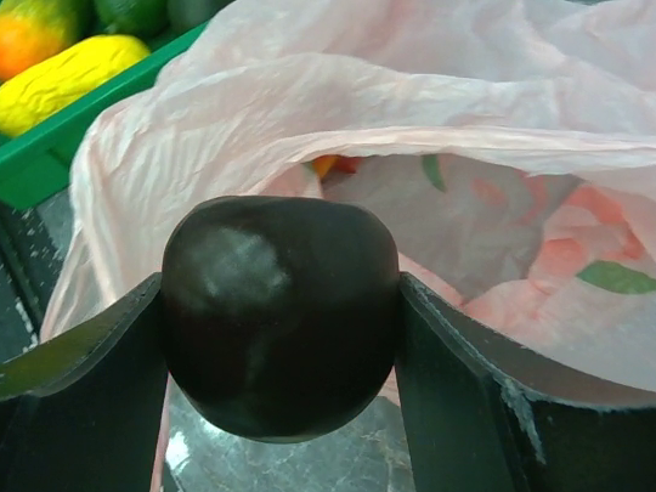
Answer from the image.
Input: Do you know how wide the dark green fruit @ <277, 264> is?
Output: About 5.4 cm.
